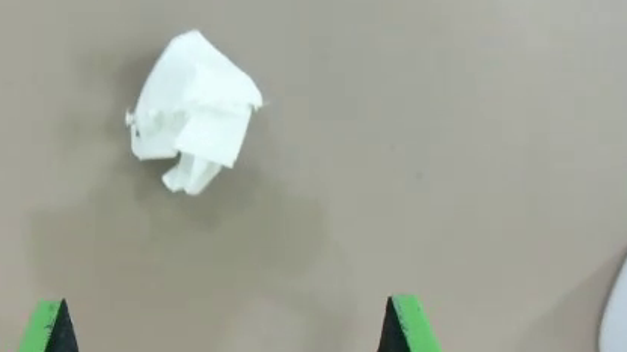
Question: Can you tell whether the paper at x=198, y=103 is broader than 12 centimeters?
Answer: Nope

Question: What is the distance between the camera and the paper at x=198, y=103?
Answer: Approximately 26.1 centimeters

